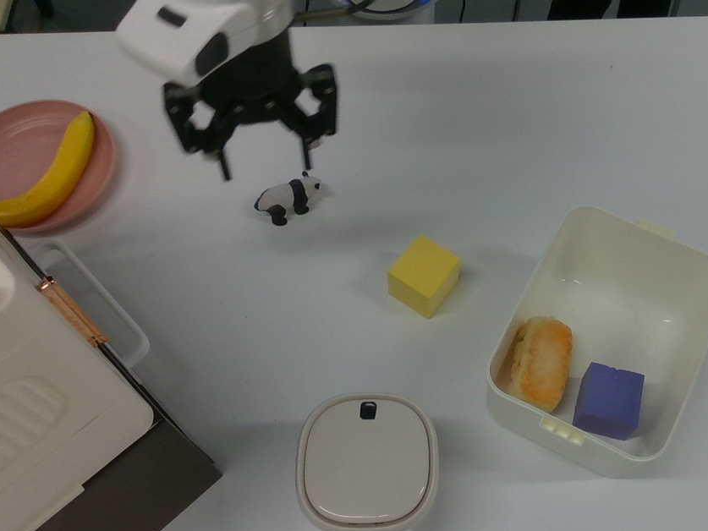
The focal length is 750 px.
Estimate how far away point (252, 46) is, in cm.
54.8
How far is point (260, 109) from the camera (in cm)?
62.6
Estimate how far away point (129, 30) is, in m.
0.497
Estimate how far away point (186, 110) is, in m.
0.613
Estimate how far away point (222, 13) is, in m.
0.494
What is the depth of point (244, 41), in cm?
51.8
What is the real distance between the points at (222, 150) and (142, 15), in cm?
17.3
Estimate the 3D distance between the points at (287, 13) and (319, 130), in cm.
14.4
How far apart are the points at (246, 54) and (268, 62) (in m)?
0.020
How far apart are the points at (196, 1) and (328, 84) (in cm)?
14.2
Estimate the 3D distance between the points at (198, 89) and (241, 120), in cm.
4.3
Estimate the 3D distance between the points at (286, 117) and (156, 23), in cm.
15.2
